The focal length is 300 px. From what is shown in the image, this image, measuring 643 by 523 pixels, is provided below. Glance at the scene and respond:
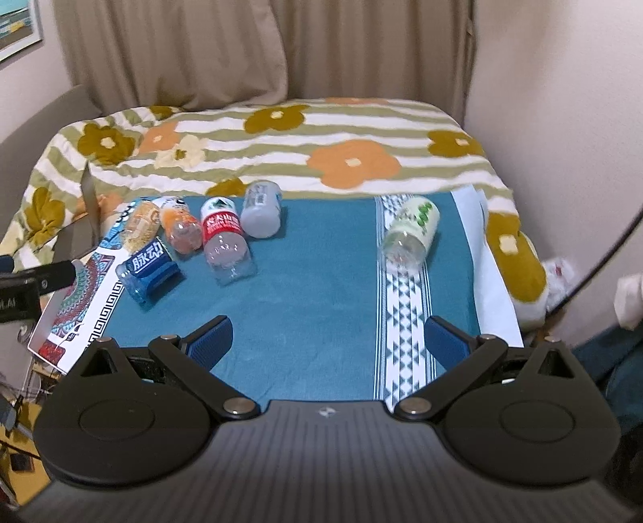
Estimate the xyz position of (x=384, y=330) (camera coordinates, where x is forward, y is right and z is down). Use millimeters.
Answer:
(343, 69, 99)

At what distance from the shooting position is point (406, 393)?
28.8 cm

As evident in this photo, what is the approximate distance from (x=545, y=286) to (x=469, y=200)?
298mm

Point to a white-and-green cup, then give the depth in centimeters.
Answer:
(410, 233), 36.5 centimeters

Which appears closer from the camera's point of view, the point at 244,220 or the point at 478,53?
the point at 244,220

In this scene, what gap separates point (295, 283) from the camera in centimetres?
39.8

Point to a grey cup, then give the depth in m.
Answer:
(263, 209), 0.422 m

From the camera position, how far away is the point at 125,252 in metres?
0.452

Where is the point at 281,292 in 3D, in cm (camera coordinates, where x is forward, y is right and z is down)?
(38.9, -5.8, 5.9)

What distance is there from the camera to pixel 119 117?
1204mm

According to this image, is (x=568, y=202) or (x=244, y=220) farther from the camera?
(x=568, y=202)

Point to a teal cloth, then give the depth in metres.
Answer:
[314,282], 0.398 metres

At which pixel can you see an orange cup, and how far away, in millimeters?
(179,225), 410 millimeters

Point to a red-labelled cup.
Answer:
(225, 241)

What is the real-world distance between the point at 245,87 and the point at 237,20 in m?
0.360

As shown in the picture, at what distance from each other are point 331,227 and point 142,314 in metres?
0.317

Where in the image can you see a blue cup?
[147, 270]

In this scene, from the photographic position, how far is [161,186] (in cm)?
90.6

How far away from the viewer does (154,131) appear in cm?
121.8

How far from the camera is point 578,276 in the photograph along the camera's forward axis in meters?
0.601

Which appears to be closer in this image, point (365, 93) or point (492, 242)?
point (492, 242)

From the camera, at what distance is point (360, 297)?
0.378 metres

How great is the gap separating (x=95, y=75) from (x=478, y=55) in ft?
6.630
